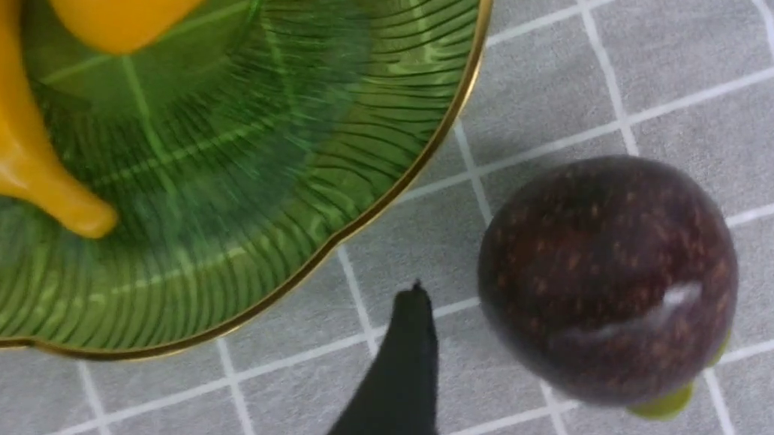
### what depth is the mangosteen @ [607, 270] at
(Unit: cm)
The mangosteen @ [607, 270] sits about 15.5 cm away.

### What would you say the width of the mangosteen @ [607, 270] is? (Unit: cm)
Approximately 6.0 cm.

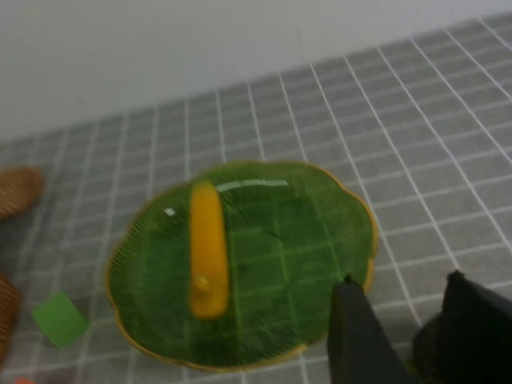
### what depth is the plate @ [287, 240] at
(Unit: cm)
The plate @ [287, 240] sits about 48.3 cm away.

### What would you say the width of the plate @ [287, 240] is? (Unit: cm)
Approximately 24.2 cm.

